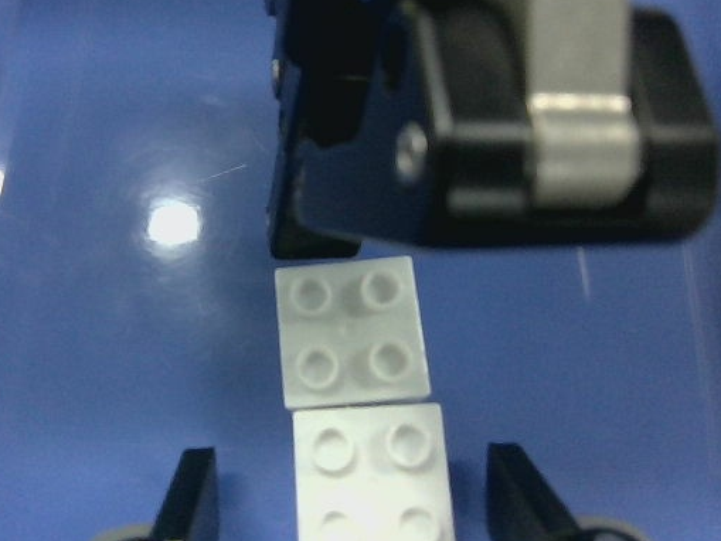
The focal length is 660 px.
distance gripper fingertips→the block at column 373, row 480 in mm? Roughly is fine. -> 26 mm
